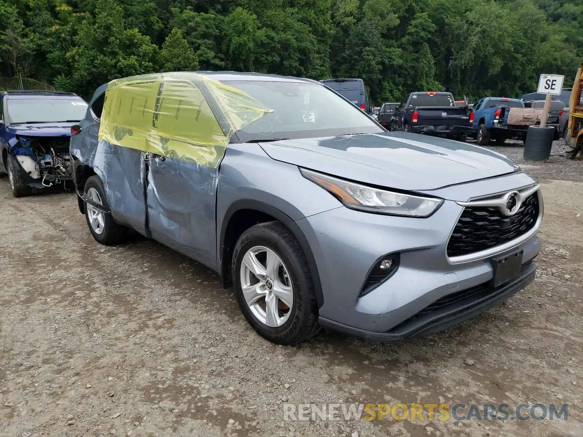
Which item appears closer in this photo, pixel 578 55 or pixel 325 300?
pixel 325 300

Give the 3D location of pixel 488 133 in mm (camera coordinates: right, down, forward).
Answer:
(6667, -2873, 15125)

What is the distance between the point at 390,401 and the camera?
2.33 meters

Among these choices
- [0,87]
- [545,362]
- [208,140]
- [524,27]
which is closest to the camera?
[545,362]

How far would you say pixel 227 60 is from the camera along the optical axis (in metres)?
35.3

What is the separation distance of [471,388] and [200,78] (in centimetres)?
279

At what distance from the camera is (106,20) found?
1025 inches

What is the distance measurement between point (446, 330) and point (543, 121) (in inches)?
410

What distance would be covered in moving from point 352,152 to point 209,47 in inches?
1341

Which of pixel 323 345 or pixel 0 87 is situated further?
pixel 0 87

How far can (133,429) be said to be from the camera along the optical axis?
7.09ft

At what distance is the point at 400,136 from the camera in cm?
342

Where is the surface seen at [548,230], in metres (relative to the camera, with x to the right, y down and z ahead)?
(3.04, 0.14, 5.27)

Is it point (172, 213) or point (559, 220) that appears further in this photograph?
point (559, 220)

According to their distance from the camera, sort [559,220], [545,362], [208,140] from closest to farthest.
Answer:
[545,362] < [208,140] < [559,220]

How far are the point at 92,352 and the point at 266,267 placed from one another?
4.09ft

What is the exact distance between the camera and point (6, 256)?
4617 mm

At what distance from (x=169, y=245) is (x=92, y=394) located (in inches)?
56.1

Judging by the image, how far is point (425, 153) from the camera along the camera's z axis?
280 centimetres

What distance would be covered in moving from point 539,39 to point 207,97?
7563 centimetres

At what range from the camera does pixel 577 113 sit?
35.0 ft

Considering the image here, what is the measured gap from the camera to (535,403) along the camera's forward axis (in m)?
2.29

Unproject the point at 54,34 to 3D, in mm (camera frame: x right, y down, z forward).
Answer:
(-15188, -11826, 28578)
